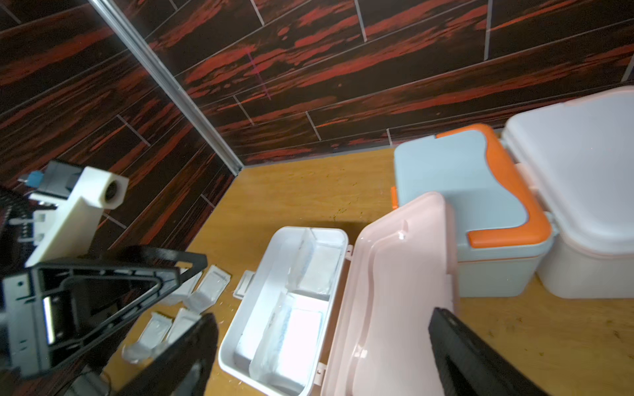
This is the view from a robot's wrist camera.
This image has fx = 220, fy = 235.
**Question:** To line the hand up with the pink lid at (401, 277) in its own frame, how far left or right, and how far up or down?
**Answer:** right 9.2 centimetres, then down 10.6 centimetres

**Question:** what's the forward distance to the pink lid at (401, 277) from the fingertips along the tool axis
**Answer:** about 13.0 centimetres

